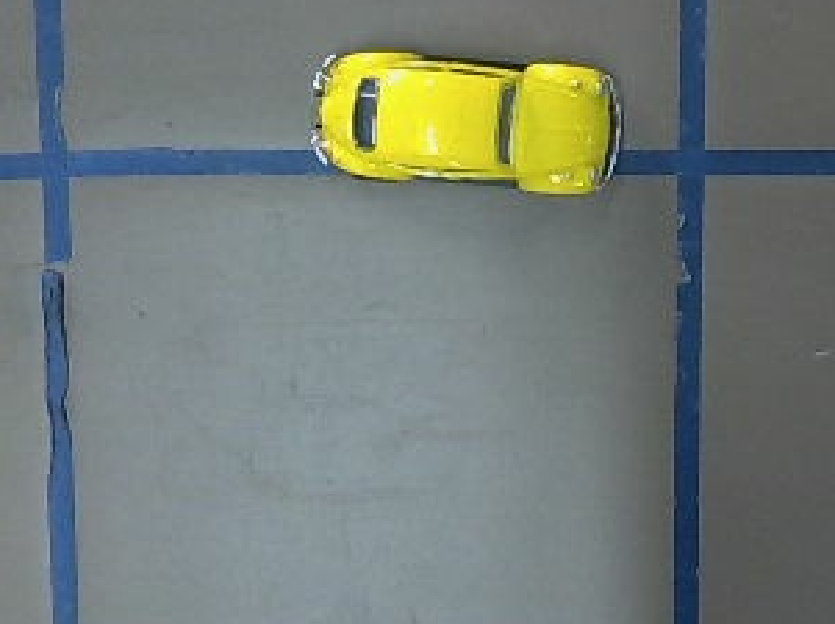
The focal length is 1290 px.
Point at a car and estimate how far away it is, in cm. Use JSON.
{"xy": [395, 112], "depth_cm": 45.3}
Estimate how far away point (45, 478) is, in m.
0.496
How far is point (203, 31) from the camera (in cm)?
48.5
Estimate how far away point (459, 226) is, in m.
0.493
